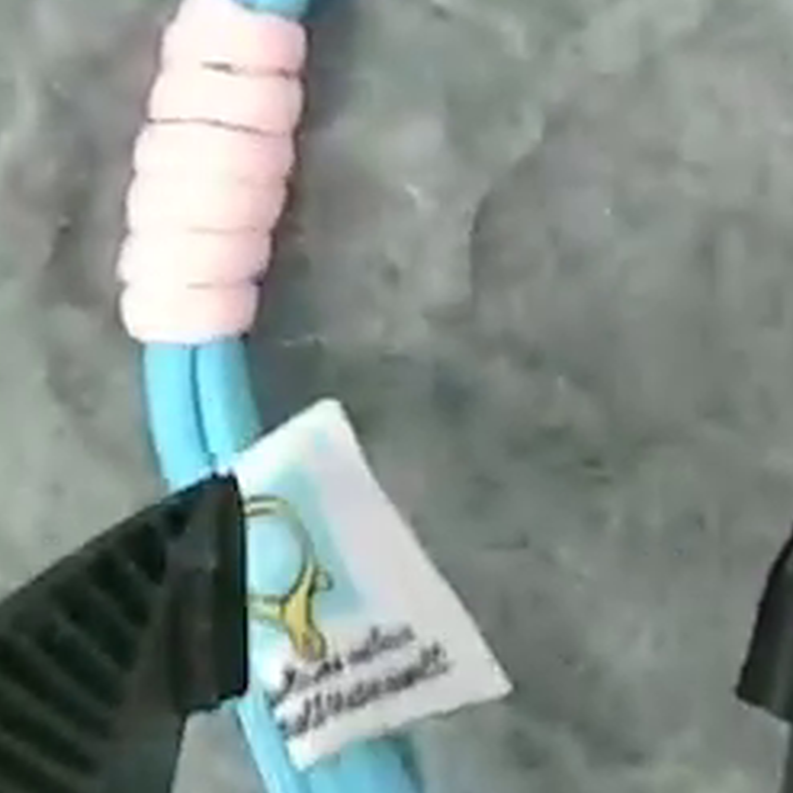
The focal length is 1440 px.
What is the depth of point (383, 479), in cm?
15.8
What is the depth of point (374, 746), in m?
0.150
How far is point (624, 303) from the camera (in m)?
0.156
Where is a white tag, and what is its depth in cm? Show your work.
Position in the image: (364, 650)
Edge pixels: (245, 453), (404, 728)
Size in the image = √((404 − 245)² + (728 − 453)²) = 318 px
True size ≈ 3.0 cm
Distance from the camera = focal length × true size ÷ size in the image = 1440 × 3.0 ÷ 318 = 13.6 cm
